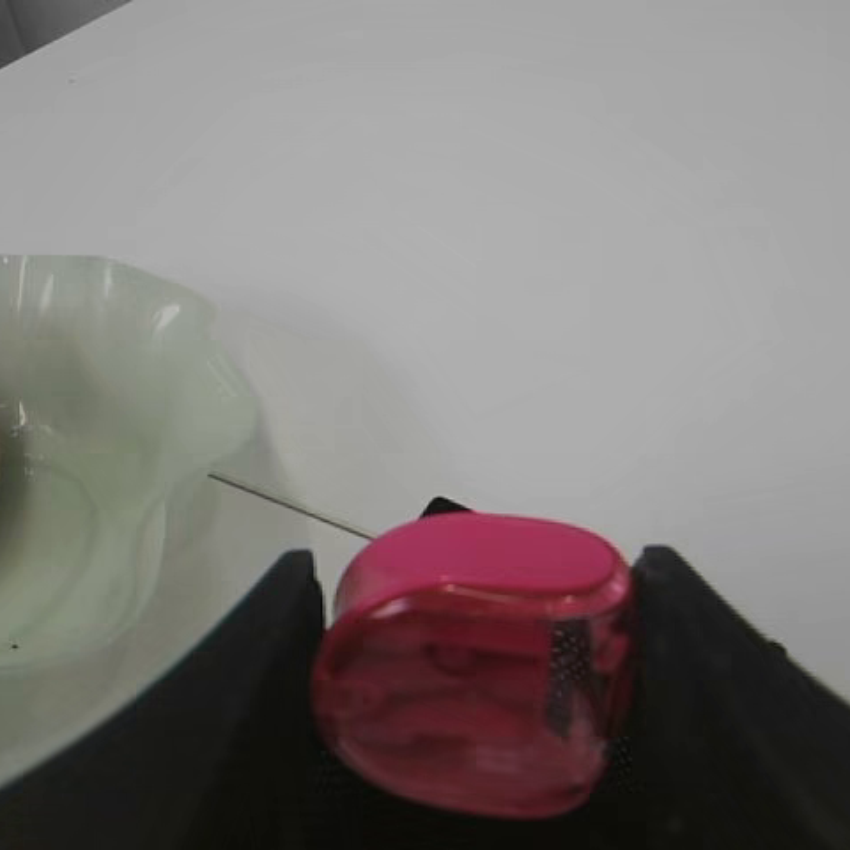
Poking the plate at (107,530) so it moves away from the image's vertical centre line: right or left side? -> Right
Suppose another picture is butted against this photo's left edge. Is the plate at (107,530) nearer that shared border than the opposite edge? -> Yes
